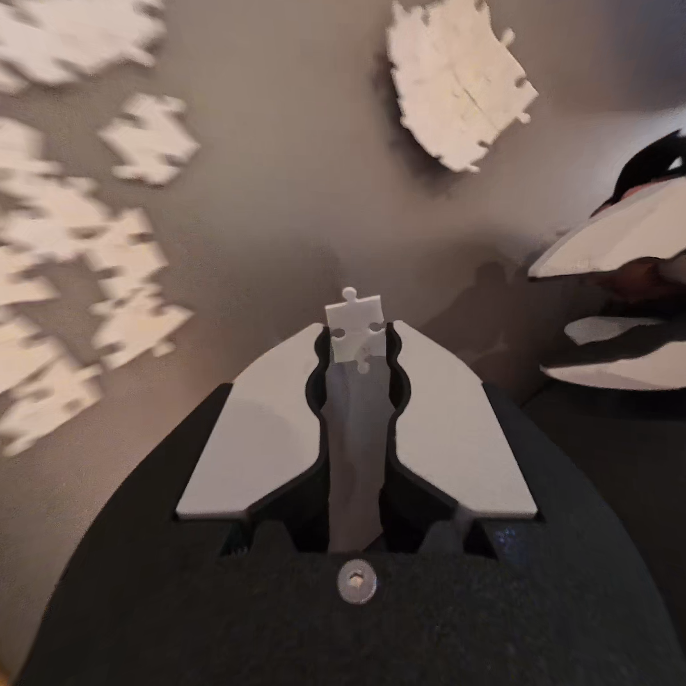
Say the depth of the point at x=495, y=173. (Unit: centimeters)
22.3 centimeters
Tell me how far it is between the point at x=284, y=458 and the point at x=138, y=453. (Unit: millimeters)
145 millimeters
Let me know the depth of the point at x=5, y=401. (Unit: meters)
0.157 meters
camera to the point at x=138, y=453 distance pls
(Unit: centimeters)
17.8 centimeters
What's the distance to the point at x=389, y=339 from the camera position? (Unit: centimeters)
11.9 centimeters
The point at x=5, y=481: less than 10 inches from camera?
yes
